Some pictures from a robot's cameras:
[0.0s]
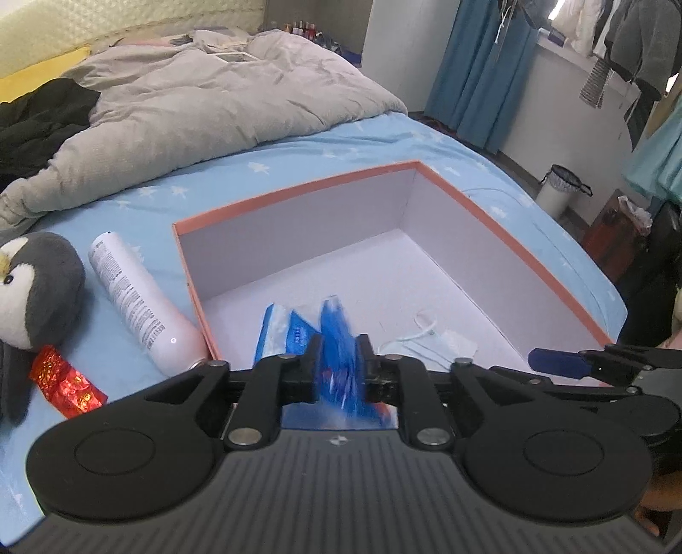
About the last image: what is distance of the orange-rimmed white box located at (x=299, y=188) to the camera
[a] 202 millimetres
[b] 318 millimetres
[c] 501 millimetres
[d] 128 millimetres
b
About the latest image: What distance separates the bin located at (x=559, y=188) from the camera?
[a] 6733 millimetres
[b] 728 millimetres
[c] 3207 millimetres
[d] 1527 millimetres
d
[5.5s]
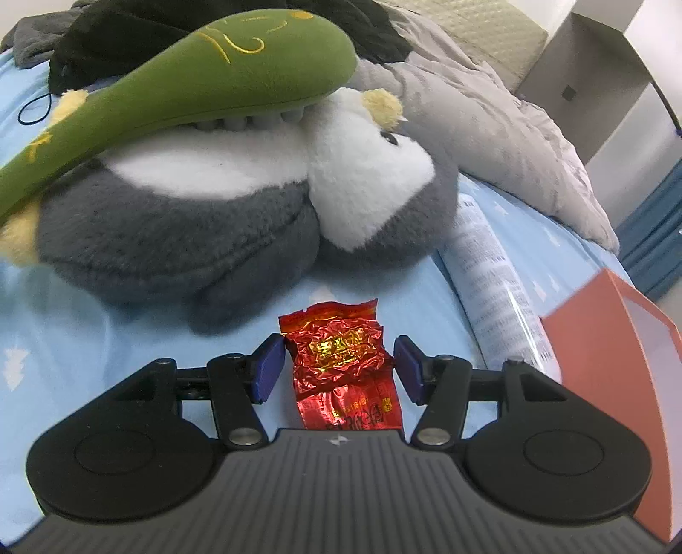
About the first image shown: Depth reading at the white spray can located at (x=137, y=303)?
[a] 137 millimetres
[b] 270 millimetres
b
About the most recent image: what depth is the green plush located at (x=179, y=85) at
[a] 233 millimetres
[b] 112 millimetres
b
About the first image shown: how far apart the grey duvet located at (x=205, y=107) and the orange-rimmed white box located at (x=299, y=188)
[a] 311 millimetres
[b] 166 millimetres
a
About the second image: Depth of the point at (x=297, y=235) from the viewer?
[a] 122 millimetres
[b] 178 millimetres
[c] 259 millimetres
b
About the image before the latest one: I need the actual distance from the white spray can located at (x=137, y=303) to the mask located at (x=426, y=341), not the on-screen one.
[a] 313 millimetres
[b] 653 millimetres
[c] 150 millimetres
a
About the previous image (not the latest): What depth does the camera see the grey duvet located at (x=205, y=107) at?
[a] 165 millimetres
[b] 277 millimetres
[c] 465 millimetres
c
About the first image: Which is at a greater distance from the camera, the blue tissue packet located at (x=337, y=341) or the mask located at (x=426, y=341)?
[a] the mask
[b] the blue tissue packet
a
